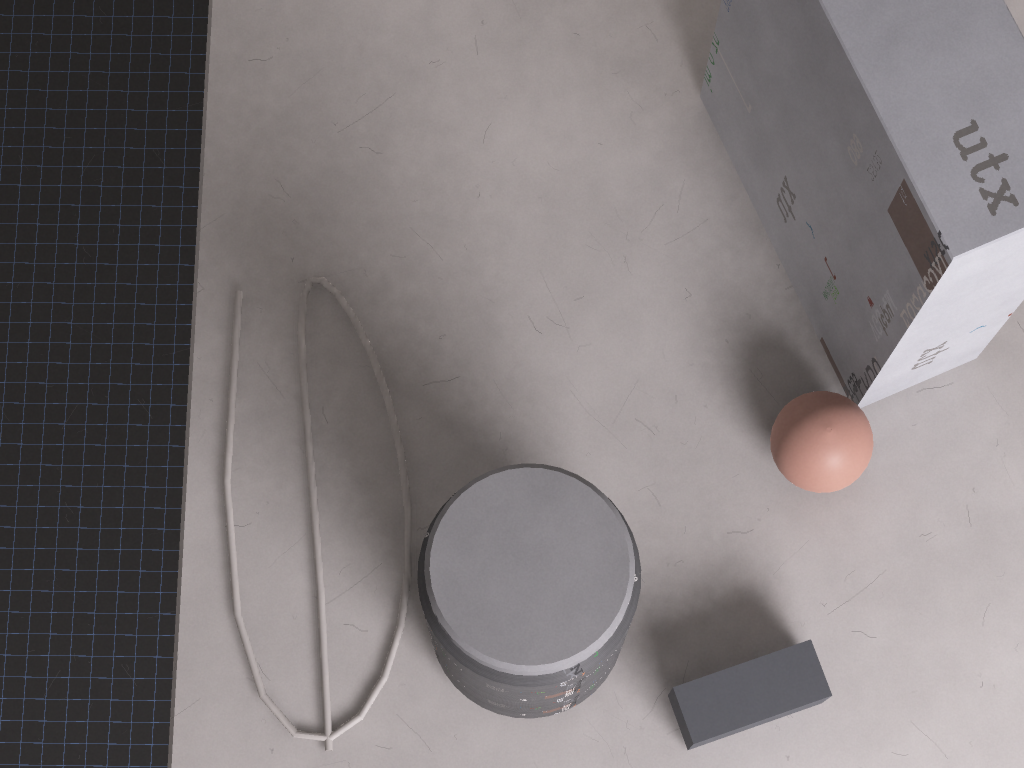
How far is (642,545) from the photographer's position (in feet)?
2.923

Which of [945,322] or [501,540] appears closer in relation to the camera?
[501,540]

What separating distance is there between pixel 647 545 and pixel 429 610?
0.518ft

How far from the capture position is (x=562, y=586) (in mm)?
745

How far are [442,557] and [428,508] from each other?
0.149m

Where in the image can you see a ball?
(821,441)

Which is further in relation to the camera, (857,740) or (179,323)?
(179,323)

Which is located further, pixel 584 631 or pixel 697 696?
pixel 697 696

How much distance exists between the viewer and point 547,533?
749 mm

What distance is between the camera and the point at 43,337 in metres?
1.684

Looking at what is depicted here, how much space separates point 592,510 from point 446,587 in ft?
0.194

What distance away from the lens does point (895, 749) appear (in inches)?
34.23

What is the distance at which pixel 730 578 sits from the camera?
88.7 centimetres

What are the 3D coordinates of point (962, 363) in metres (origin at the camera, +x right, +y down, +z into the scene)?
(0.195, -0.009, 0.908)

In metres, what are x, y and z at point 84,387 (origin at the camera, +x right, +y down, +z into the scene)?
(-0.341, 0.003, 1.673)

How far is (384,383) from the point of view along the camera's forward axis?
90.6 centimetres

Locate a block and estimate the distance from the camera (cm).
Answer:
(749, 694), 84.5 cm

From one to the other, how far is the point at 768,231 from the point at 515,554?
0.797 ft

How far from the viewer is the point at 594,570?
746 millimetres
